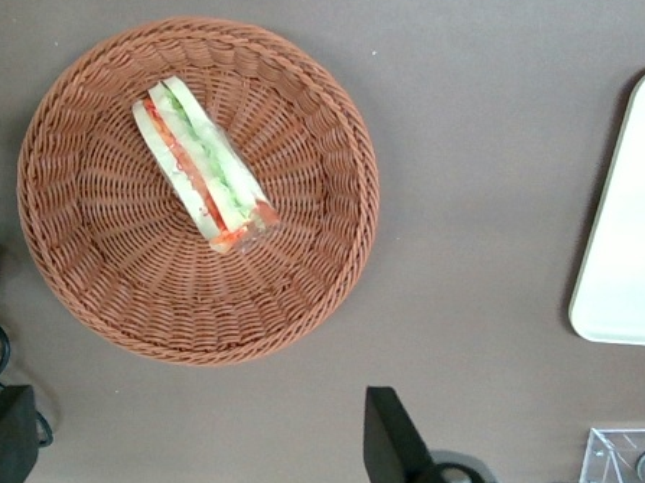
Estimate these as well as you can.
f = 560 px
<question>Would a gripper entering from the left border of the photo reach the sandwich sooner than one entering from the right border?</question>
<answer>Yes.</answer>
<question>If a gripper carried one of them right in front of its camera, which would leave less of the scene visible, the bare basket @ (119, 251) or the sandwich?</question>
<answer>The bare basket.</answer>
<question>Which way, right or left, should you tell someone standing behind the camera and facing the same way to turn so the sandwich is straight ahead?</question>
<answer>Left.</answer>
